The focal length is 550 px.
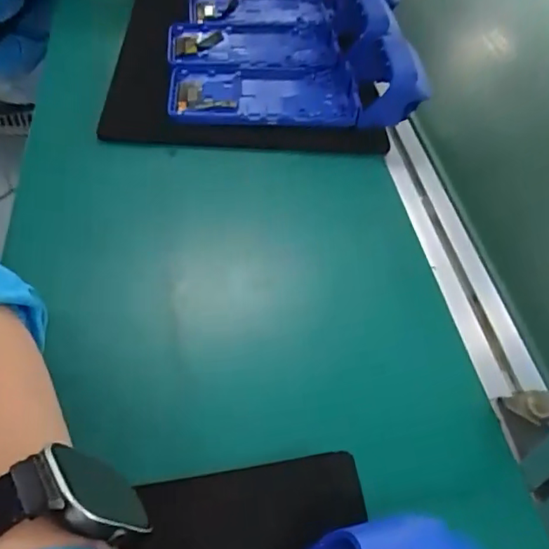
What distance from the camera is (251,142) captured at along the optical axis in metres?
0.488

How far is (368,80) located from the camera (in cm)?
52.8

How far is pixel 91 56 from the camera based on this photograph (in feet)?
2.983

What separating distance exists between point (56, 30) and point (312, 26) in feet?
1.556

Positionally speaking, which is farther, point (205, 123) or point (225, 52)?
point (225, 52)

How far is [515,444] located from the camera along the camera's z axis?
311 mm

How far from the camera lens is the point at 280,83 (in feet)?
1.721

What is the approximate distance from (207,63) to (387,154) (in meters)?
0.200

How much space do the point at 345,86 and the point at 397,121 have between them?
6.2 cm

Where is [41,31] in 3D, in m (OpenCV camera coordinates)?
(-0.371, -0.388, 0.882)

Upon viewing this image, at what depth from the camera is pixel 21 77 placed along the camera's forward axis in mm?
989

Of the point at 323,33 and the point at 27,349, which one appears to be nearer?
the point at 27,349

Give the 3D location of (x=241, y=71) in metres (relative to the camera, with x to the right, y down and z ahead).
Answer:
(-0.032, -0.193, 0.526)

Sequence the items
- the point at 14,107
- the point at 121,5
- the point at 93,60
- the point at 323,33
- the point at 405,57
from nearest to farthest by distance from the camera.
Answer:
the point at 405,57 → the point at 323,33 → the point at 121,5 → the point at 93,60 → the point at 14,107

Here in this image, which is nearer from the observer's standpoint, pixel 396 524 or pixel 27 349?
pixel 396 524

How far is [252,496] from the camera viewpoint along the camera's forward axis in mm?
258

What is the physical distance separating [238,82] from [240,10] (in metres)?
0.179

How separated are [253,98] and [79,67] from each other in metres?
0.574

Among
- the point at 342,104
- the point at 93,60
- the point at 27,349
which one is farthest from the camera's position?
the point at 93,60

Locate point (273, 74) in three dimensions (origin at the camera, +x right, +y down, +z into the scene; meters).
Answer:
(-0.001, -0.188, 0.518)

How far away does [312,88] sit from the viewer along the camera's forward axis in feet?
1.730

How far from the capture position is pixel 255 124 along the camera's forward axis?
481 mm

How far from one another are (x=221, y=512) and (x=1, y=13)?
0.902 m
